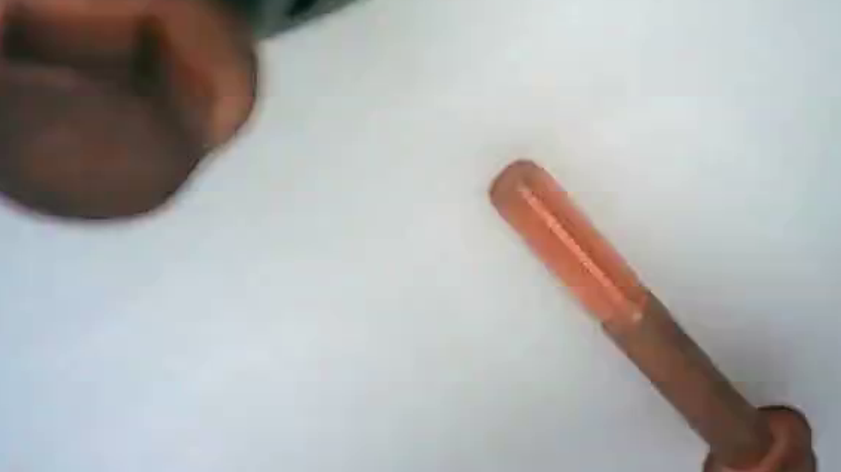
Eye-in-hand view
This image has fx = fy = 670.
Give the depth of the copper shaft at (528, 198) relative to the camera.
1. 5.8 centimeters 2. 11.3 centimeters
2. 11.3 centimeters
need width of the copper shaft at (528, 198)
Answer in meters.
0.010 meters
